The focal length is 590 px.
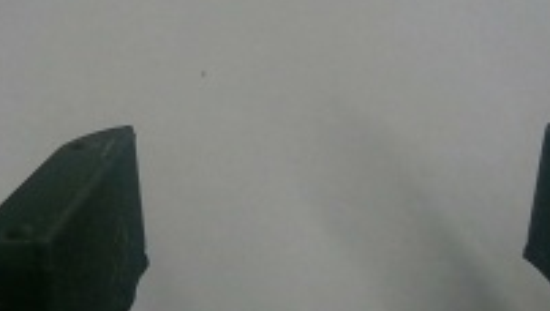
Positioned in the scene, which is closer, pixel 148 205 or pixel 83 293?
pixel 83 293

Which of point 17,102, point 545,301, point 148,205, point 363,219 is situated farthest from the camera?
point 17,102

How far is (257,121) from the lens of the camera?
0.564 feet

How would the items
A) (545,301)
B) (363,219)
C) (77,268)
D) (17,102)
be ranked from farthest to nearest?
1. (17,102)
2. (363,219)
3. (545,301)
4. (77,268)

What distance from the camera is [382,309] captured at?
0.139 m

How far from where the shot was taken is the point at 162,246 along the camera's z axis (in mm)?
164

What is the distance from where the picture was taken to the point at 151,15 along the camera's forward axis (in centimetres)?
20.2

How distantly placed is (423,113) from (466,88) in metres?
0.013

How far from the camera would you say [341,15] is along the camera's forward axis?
17.9cm

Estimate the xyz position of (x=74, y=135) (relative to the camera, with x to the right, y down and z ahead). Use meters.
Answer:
(-0.063, -0.006, 0.190)

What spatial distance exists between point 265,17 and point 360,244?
3.15 inches

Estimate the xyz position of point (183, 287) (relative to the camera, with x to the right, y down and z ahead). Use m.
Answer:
(-0.024, 0.035, 0.157)

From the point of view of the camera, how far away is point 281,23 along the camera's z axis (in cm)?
18.4

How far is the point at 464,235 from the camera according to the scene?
0.141 meters

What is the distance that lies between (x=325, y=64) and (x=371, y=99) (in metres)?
0.019

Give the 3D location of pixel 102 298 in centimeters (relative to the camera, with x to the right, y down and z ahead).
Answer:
(-2.5, 2.1, 8.7)

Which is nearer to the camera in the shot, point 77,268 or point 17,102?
point 77,268

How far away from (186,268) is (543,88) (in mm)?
105

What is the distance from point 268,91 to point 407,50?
0.136 feet

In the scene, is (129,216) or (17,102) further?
(17,102)

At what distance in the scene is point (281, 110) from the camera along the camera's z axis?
0.171 m

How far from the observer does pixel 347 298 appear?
14.3 centimetres
